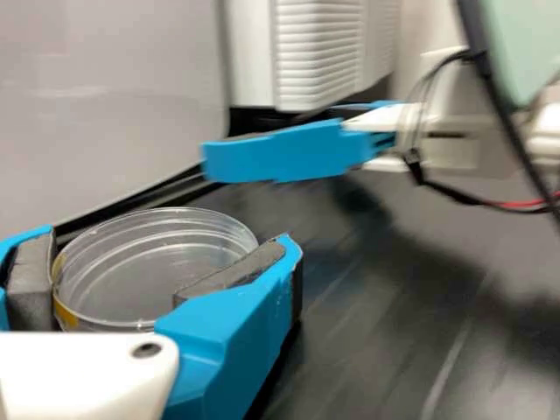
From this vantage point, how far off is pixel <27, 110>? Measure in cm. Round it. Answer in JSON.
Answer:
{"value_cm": 23}
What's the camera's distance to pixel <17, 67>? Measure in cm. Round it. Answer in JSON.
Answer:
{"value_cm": 22}
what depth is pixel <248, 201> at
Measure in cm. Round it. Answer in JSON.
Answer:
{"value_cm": 29}
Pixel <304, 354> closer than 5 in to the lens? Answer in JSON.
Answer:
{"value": false}
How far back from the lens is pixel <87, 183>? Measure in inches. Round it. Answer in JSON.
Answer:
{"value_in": 10}
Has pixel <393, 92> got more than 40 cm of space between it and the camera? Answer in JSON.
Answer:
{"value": true}
